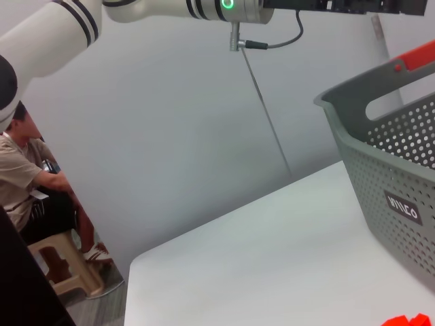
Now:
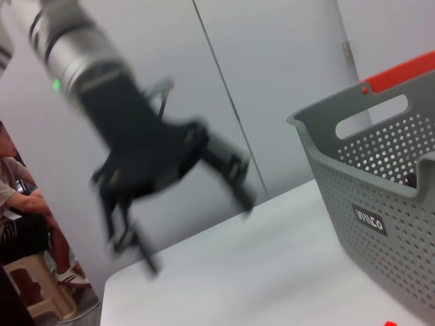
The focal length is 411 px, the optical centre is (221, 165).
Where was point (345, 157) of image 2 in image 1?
[376, 140]
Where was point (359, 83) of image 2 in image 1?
[392, 60]
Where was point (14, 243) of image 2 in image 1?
[42, 222]
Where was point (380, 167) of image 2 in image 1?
[412, 149]
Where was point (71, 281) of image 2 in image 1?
[97, 258]
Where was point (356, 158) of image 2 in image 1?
[387, 140]
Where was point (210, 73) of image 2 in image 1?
[232, 51]
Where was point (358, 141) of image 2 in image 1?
[389, 122]
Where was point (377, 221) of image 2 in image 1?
[412, 210]
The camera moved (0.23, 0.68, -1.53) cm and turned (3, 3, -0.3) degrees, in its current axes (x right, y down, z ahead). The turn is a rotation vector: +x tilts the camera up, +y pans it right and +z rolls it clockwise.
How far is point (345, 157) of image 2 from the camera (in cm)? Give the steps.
Same point in image 1: (376, 140)
Lens distortion: small
Corrected for the turn = (376, 140) rotated by (-3, -3, 0.3) degrees = (352, 163)
Parallax in x = 352 - 345 = 7 px, too small to triangulate
Depth: about 57.1 cm
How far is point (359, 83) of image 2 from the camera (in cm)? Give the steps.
Same point in image 1: (392, 60)
Lens distortion: small
Corrected for the turn = (392, 60) rotated by (-3, -3, 0.3) degrees = (366, 85)
Parallax in x = 366 - 359 = 7 px, too small to triangulate
Depth: about 55.8 cm
